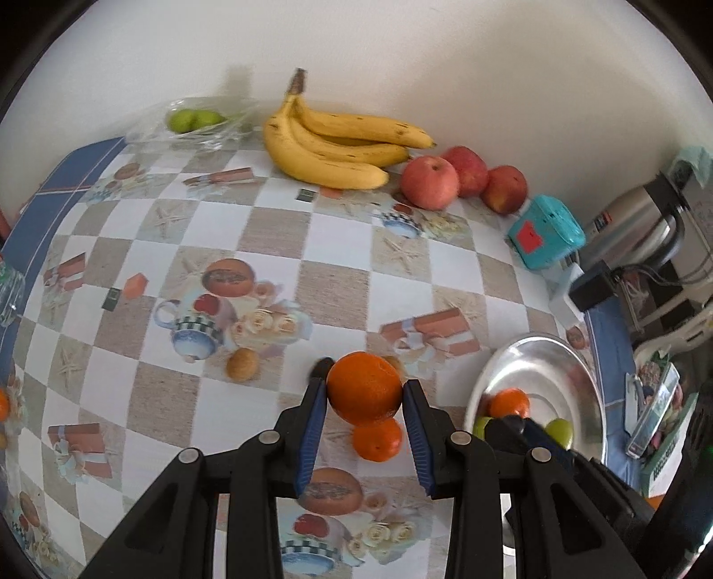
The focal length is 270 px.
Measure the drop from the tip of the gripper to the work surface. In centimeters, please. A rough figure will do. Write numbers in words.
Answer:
eight centimetres
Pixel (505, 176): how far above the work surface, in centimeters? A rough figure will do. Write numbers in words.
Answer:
five centimetres
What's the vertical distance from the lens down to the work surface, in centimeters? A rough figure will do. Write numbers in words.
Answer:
twenty-one centimetres
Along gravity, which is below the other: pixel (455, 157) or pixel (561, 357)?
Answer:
pixel (561, 357)
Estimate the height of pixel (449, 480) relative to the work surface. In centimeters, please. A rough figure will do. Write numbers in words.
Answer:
fourteen centimetres
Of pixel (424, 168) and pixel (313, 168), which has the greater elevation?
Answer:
pixel (424, 168)
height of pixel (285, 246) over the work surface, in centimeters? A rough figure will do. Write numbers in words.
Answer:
zero centimetres
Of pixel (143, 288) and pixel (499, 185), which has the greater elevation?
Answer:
pixel (499, 185)
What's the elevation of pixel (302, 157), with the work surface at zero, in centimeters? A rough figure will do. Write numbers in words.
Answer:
three centimetres
